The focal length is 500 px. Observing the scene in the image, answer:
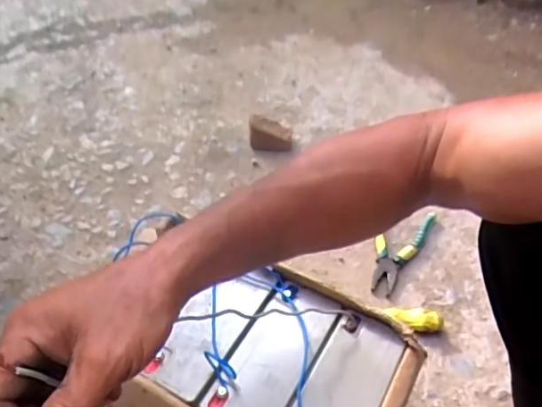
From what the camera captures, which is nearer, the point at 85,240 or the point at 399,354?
the point at 399,354

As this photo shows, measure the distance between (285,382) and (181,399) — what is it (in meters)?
0.101

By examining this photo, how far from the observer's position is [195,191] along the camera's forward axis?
37.35 inches

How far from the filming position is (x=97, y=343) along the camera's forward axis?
27.3cm

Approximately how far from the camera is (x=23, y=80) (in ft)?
3.972

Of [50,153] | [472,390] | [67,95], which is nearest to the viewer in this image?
[472,390]

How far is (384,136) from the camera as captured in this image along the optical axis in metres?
0.395

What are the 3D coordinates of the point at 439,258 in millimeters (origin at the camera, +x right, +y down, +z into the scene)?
(280, 91, 832)

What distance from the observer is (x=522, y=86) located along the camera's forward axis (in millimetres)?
1202

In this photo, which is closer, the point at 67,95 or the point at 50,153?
the point at 50,153

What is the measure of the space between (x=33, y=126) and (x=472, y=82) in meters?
0.998

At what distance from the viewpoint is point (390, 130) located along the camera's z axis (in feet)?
1.297

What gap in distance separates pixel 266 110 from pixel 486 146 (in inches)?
31.90

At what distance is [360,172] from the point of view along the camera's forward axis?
37.5cm

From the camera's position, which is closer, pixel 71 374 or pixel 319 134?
pixel 71 374

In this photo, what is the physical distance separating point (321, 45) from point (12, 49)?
31.41 inches

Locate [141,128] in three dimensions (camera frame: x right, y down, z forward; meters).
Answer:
(-0.279, -0.162, 1.084)

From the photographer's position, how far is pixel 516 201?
31.6cm

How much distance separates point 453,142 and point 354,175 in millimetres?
74

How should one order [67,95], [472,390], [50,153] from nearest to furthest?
[472,390]
[50,153]
[67,95]

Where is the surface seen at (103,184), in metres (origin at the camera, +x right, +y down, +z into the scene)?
(-0.319, -0.037, 0.960)

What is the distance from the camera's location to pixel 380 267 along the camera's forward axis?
0.805m
